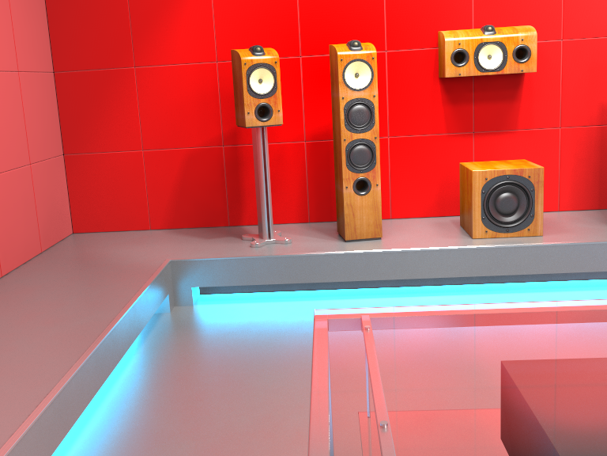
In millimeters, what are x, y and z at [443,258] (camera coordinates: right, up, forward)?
(702, -152, 3543)

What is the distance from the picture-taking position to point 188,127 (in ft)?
13.9

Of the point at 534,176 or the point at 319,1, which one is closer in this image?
the point at 534,176

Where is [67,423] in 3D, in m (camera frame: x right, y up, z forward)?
(-0.73, -0.60, 2.13)

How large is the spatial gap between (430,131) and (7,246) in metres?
2.45

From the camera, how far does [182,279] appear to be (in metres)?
3.61

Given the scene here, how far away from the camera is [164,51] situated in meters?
4.14

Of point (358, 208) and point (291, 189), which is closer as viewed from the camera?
point (358, 208)

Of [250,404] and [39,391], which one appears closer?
[39,391]

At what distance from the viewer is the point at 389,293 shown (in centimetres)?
368

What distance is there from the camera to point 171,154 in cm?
427

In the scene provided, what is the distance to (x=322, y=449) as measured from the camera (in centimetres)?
83

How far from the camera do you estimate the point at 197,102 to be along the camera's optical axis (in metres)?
4.20

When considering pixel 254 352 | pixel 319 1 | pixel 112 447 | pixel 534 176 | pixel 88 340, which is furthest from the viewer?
pixel 319 1

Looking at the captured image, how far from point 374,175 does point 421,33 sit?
97 centimetres

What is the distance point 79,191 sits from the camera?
4335 millimetres

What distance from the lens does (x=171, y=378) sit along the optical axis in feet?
9.02

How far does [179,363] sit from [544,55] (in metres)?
2.73

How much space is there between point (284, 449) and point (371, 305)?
1.41 metres

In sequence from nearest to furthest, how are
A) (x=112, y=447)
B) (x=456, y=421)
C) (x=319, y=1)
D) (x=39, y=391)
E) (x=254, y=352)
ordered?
(x=456, y=421)
(x=39, y=391)
(x=112, y=447)
(x=254, y=352)
(x=319, y=1)

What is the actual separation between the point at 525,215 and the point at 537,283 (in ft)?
1.21

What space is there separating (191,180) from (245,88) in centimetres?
91

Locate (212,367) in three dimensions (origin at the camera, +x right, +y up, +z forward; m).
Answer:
(-0.37, -0.57, 2.83)
